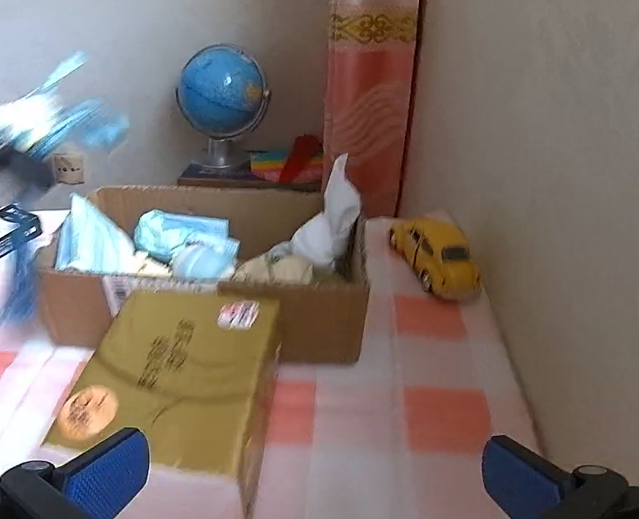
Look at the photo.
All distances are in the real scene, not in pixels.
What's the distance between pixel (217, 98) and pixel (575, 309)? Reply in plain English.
Around 95.7 cm.
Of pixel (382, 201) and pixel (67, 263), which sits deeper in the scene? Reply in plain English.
Pixel (382, 201) is the farther one.
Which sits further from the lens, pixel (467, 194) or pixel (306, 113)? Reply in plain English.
I think pixel (306, 113).
